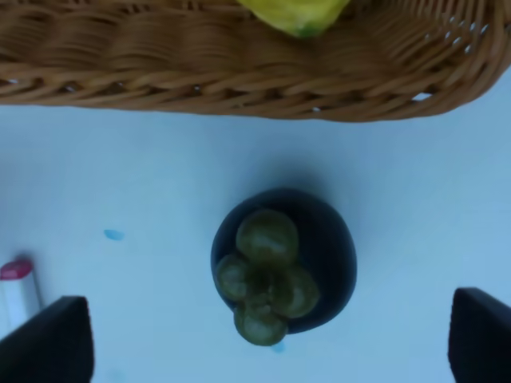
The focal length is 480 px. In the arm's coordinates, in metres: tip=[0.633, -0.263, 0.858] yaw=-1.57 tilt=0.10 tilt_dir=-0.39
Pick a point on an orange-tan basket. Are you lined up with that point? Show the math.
Orange-tan basket: at (396, 59)
Going straight down, the gripper lands at: (261, 232)
Gap right in the picture ~ 0.047 m
Gap up in the picture ~ 0.060 m
Picture right, in the arm's axes = (cos(yaw), sin(yaw)) = (cos(-1.57), sin(-1.57)) = (0.001, -1.000)
Picture up, in the arm's axes = (-sin(yaw), cos(yaw)) = (1.000, 0.001)
Move = gap right * picture right + gap up * picture up = 0.047 * (0.001, -1.000) + 0.060 * (1.000, 0.001) = (0.060, -0.047) m
Goal = tip + move = (0.633, -0.263) + (0.060, -0.047) = (0.693, -0.310) m
Length of the move = sqrt(0.060**2 + (-0.047)**2) = 0.076 m
Lined up (within 0.02 m)? 0.076 >= 0.02, so no
